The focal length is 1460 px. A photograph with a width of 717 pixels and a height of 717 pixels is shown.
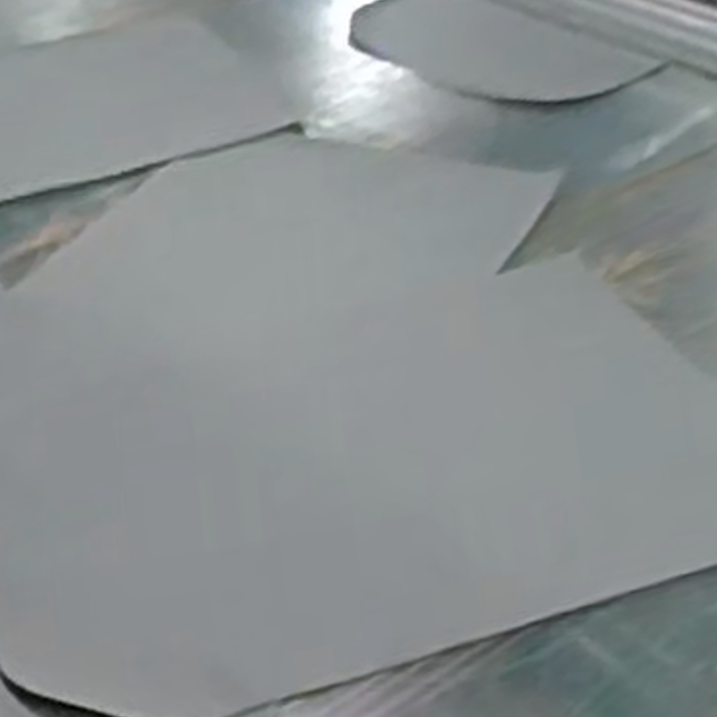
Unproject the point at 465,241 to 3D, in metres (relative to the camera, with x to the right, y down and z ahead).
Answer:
(0.104, -0.114, 1.448)

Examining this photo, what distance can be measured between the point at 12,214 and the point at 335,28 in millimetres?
544

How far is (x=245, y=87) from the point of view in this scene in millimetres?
1774

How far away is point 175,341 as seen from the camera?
4.284ft

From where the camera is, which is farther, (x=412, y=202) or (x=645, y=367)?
(x=412, y=202)

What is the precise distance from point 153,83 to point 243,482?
2.579 ft

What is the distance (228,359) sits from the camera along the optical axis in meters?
1.278

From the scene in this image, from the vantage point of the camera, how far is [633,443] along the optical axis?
118.2 cm

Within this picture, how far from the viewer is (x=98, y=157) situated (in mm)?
1621

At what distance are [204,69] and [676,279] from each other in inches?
27.93

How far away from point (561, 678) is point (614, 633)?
57 millimetres

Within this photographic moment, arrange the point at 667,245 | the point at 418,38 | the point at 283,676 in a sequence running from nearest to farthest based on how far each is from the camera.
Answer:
1. the point at 283,676
2. the point at 667,245
3. the point at 418,38

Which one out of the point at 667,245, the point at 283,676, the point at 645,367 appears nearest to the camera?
the point at 283,676

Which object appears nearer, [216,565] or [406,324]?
[216,565]

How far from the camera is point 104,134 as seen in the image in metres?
1.662

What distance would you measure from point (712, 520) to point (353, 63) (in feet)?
2.785

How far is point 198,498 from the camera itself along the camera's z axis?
1143 mm

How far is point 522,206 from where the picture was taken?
1.499 metres

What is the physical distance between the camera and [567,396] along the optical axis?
1.237 meters

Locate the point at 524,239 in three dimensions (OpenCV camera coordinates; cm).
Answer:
(16.1, -11.6, 145.1)

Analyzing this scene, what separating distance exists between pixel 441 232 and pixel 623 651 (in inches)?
21.80

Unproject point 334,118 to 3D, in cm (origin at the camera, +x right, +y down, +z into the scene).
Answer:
(-2.9, -27.4, 167.7)
